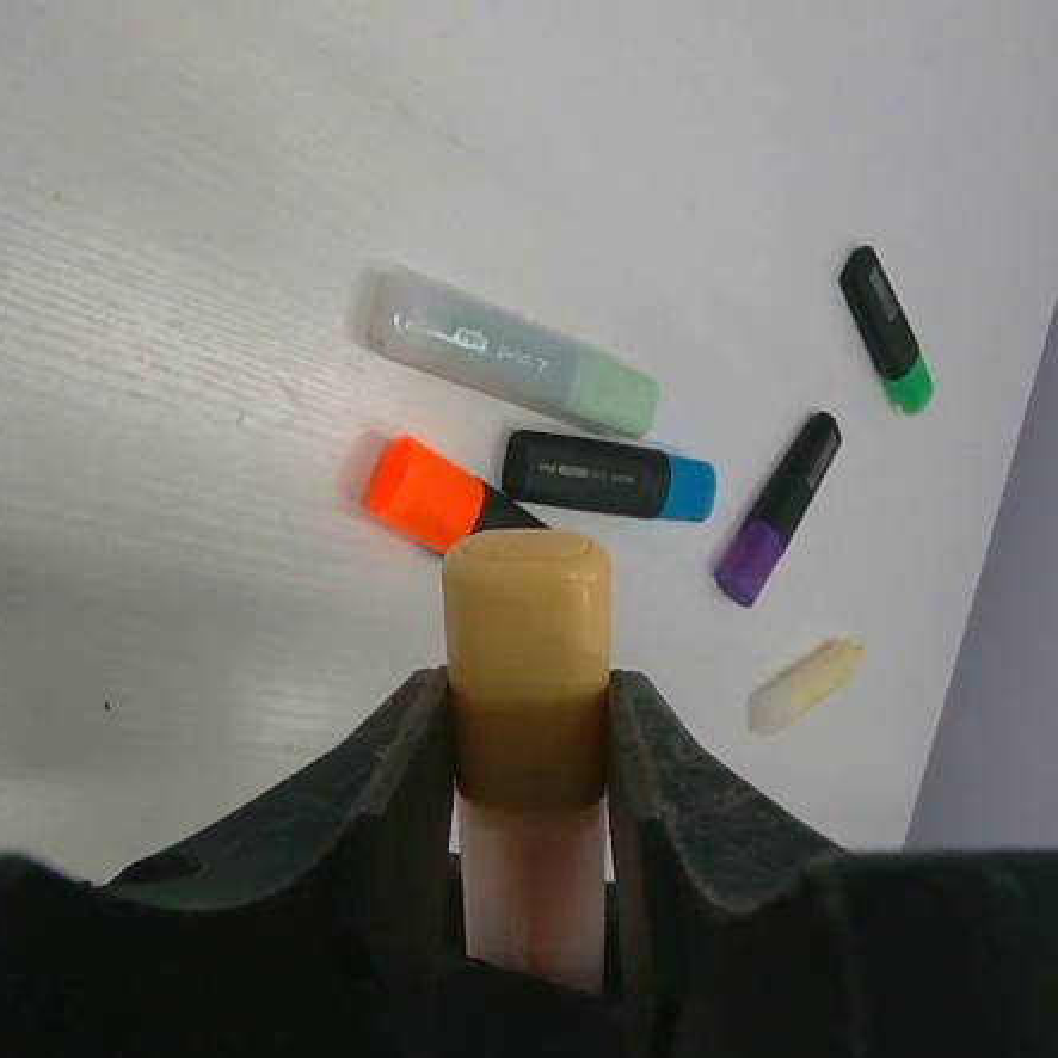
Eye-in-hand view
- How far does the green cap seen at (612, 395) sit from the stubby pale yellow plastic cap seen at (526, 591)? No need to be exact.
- 21 cm.
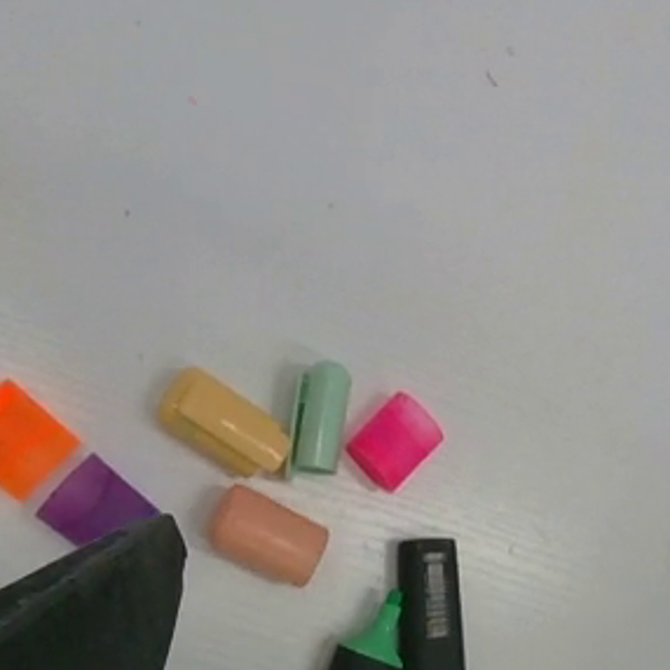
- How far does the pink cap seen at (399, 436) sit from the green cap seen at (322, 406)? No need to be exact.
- 4 cm.
